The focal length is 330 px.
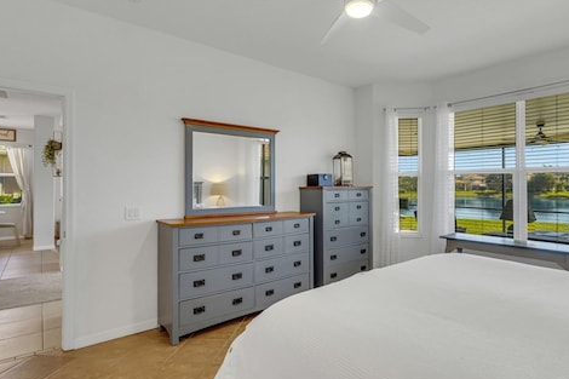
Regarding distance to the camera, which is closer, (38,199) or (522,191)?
(522,191)

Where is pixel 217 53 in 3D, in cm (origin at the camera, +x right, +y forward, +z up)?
(-66, 344, 138)

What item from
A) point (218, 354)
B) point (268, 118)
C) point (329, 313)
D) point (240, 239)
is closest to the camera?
point (329, 313)

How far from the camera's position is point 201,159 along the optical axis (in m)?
3.36

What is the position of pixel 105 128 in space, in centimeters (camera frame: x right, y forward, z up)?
(-145, 290, 50)

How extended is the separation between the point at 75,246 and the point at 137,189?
62cm

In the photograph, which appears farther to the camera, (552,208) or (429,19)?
(552,208)

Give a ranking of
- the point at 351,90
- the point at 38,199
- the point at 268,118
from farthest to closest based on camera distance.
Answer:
the point at 38,199 → the point at 351,90 → the point at 268,118

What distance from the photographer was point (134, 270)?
3.02m

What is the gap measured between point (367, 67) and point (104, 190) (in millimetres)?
2970

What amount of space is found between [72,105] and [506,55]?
4109 millimetres

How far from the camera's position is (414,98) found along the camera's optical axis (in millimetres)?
4236

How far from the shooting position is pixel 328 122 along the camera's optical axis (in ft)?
14.4

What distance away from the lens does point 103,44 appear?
289 cm

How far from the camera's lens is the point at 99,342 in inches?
112

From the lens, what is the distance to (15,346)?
2841mm

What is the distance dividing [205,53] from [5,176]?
715 cm

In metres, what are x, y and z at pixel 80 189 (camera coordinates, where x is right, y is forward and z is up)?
(-1.59, 2.80, 0.00)

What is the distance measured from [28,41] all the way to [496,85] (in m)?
4.44

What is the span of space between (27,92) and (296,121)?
248 centimetres

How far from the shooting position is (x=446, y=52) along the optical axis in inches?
128

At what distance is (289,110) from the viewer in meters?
4.01

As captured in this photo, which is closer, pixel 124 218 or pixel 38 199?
pixel 124 218
